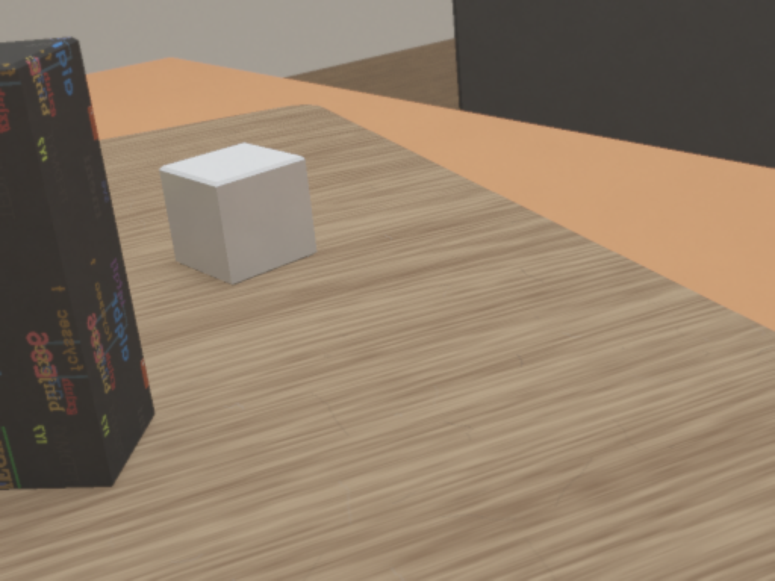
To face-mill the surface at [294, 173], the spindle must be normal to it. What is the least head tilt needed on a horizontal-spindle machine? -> 0°
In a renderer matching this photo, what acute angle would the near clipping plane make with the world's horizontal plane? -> 67°
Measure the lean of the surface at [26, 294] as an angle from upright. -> 0°
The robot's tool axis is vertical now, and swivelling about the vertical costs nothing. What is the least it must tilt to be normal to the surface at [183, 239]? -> 90°
